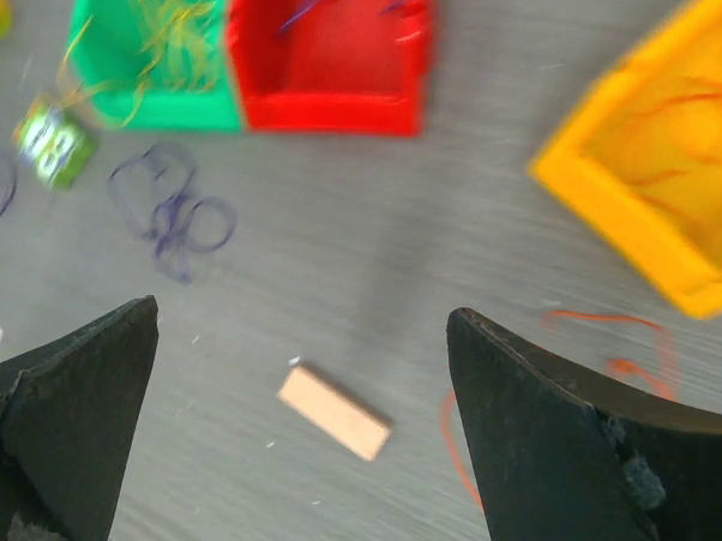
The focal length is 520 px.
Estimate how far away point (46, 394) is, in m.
0.087
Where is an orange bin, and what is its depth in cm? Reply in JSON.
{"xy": [679, 157], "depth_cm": 30.4}
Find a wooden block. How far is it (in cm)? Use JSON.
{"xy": [308, 394], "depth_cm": 34.9}
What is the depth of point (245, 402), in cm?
37.7
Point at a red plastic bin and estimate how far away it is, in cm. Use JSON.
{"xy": [334, 72], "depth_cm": 37.8}
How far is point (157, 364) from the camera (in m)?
0.402
